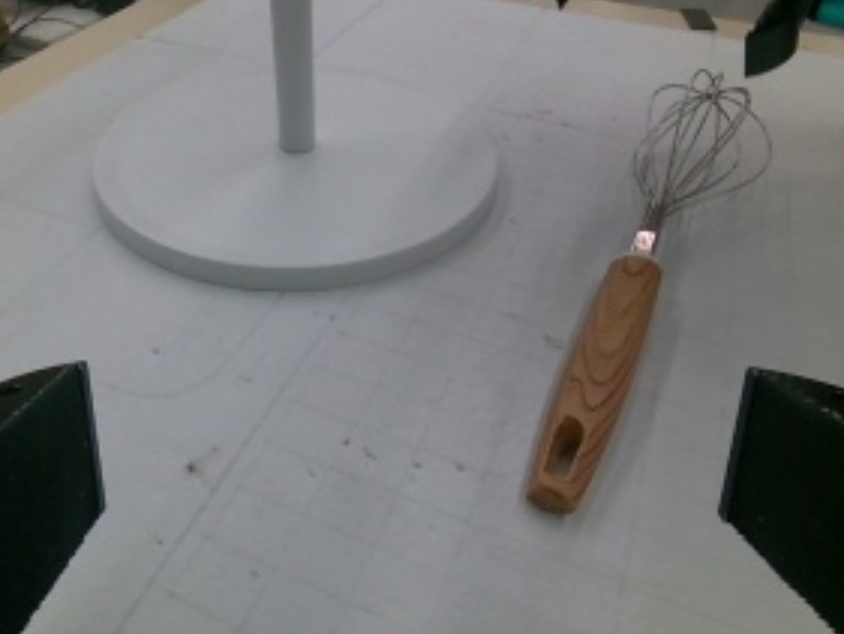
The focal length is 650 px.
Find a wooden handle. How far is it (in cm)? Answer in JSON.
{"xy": [590, 392], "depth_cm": 21.9}
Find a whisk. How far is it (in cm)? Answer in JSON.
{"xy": [698, 151], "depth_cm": 37.7}
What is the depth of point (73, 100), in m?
0.413
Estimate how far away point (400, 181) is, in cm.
32.5
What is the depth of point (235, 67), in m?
0.443
